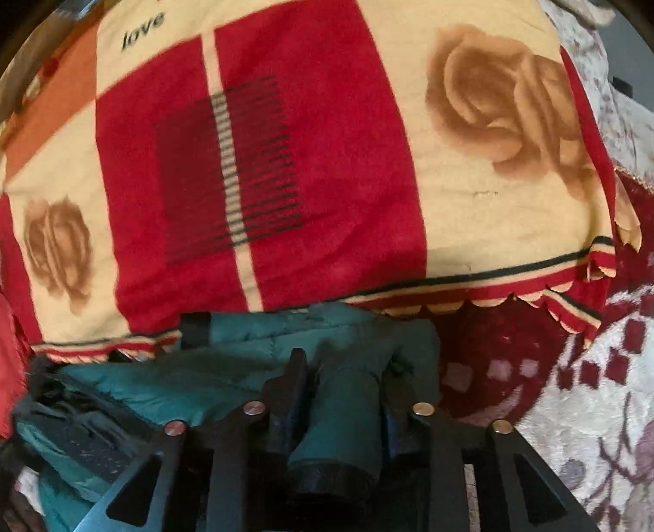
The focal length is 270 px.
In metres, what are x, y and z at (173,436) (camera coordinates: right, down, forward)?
(-0.047, 0.050, 0.058)

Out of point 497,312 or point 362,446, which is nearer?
point 362,446

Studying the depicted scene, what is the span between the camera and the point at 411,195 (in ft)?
0.596

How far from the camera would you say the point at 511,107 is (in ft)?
0.484

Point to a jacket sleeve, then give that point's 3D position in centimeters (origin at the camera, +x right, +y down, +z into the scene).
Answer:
(339, 416), at (0.4, 5.0, 7.9)

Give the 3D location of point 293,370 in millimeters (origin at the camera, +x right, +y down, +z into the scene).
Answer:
(-14, 41, 99)

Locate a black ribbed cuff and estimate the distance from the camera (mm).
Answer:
[326,481], 55 mm

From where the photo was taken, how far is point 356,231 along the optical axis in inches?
7.49

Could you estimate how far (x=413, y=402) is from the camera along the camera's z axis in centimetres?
7.9

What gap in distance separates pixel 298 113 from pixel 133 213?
0.167 metres

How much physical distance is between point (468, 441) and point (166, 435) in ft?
0.309

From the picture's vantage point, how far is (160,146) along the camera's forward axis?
7.13 inches

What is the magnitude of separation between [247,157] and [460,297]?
196 mm

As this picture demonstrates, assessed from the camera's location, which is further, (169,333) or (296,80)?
(169,333)

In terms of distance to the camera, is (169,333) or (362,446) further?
(169,333)

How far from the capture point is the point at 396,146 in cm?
17.6

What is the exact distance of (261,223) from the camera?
0.191 m

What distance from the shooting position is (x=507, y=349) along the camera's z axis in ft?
0.548
